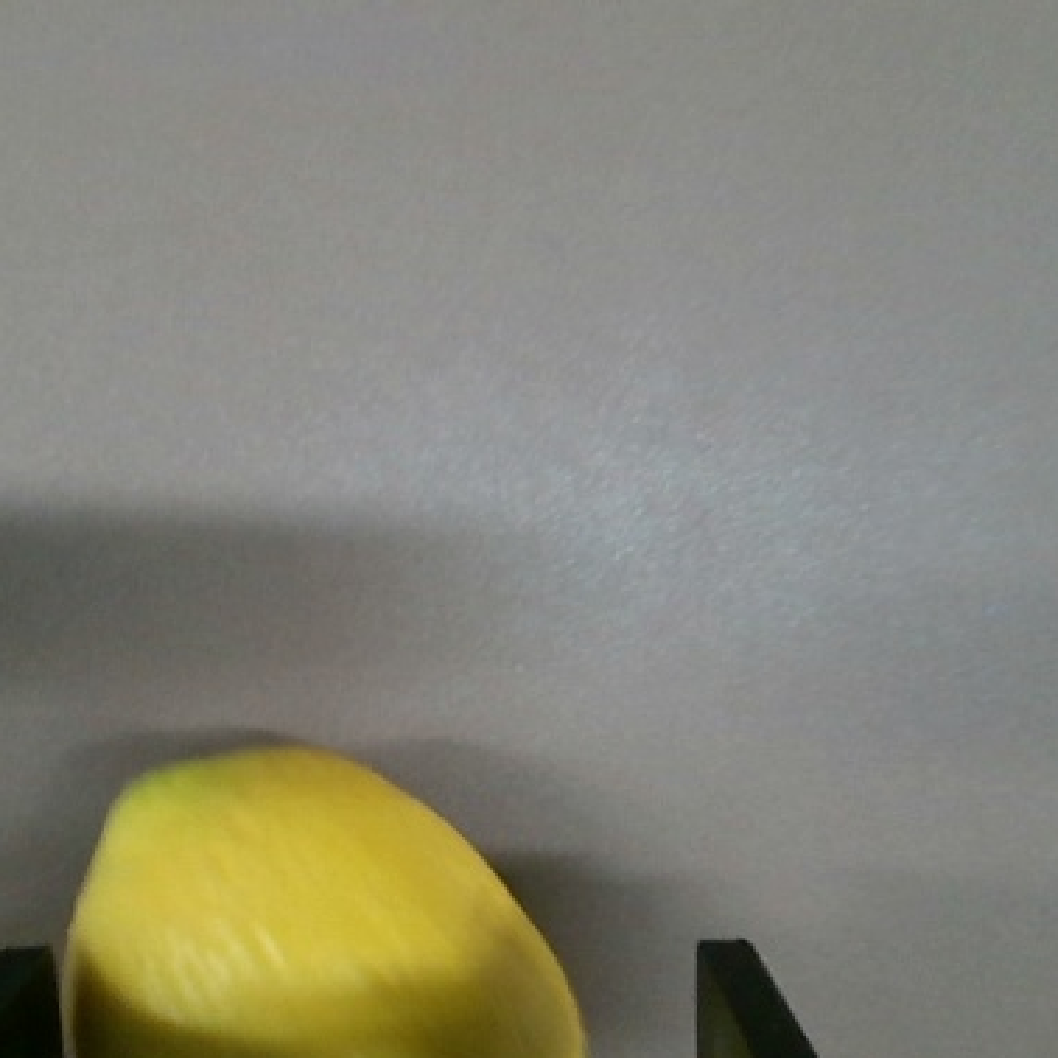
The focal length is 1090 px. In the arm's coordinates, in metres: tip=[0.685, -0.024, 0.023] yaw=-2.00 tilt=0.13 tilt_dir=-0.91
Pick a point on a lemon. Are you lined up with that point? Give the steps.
Lemon: pixel (320, 995)
Spot straight below the gripper: (380, 958)
Error right in the image ≈ -0.007 m
Error up in the image ≈ 0.008 m (measured in the arm's xy plane; from this camera angle, the point appears below the landing spot)
Image right, in the arm's axes = (cos(yaw), sin(yaw)) = (cos(-2.00), sin(-2.00)) = (-0.416, -0.909)
Image up, in the arm's axes = (-sin(yaw), cos(yaw)) = (0.909, -0.416)
Move = error right · image right + error up · image up = -0.007 · (-0.416, -0.909) + 0.008 · (0.909, -0.416) = (0.010, 0.003) m
Target = tip + move = (0.685, -0.024) + (0.010, 0.003) = (0.695, -0.021) m
Length of the move = √(0.010² + 0.003²) = 0.010 m
Lined up (within 0.02 m)? 0.010 < 0.02, so yes
